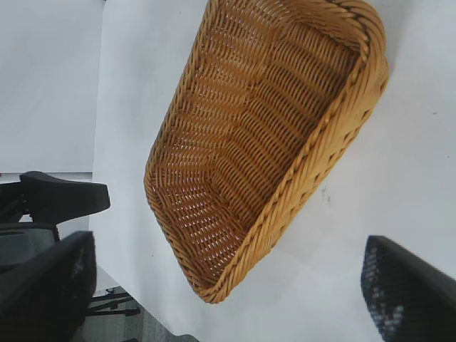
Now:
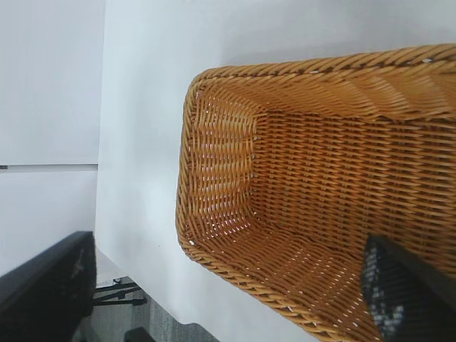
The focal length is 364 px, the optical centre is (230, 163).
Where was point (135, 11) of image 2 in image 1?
[132, 21]
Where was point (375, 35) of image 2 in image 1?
hidden
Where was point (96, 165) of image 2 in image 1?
[90, 173]
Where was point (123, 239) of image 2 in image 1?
[116, 248]
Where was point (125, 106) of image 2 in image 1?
[121, 115]
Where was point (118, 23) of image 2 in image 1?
[115, 33]
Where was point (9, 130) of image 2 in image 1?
[4, 137]
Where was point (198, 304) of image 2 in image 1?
[191, 315]
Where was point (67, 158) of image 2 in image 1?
[61, 166]
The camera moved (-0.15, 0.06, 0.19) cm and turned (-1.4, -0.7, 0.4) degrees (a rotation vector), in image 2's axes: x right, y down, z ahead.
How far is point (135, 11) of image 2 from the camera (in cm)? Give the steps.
Same point in image 1: (132, 21)
Lens distortion: small
With the camera's turn undone = (132, 21) rotated by (1.4, 0.7, -0.4) degrees = (135, 12)
Shift in y = 12 - 11 = 1 px, too small to triangulate
Depth: about 64.4 cm
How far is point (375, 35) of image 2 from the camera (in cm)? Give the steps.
Same point in image 1: hidden, so can't triangulate
Depth: about 31.4 cm
